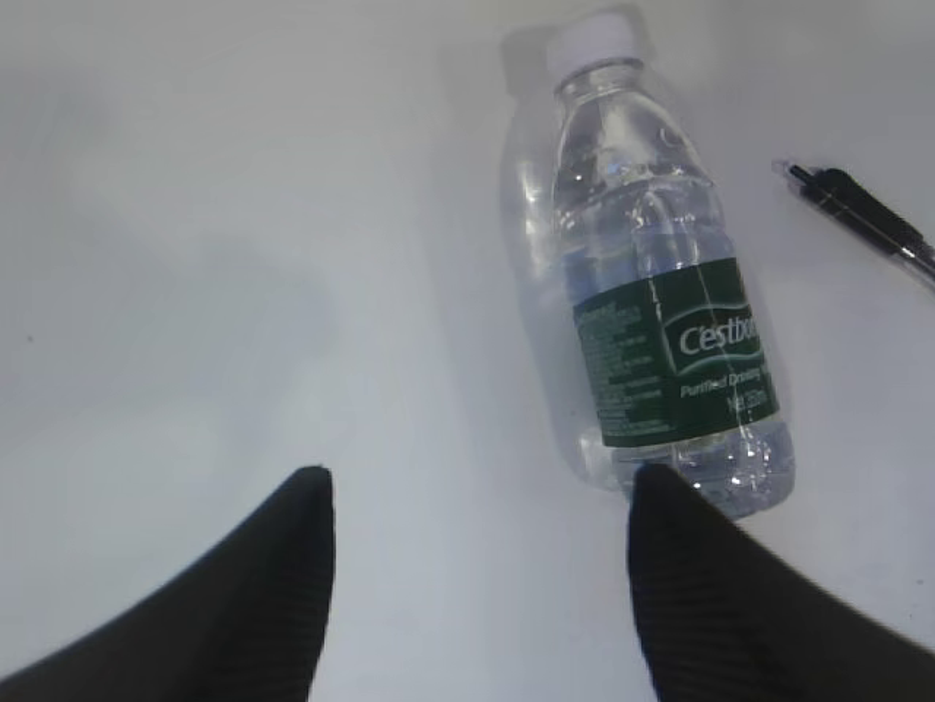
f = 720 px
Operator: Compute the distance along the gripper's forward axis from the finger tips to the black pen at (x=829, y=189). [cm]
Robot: about 18.3 centimetres
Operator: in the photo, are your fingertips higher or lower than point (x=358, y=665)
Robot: higher
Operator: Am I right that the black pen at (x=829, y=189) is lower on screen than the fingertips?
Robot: no
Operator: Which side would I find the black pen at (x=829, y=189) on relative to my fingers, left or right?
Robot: right
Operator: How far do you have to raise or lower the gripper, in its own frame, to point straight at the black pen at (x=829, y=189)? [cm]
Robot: up 2.1 centimetres
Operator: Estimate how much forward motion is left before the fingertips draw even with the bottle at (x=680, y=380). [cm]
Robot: about 10.8 centimetres
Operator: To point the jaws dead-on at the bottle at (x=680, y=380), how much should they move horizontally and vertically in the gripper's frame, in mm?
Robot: right 65 millimetres / down 26 millimetres
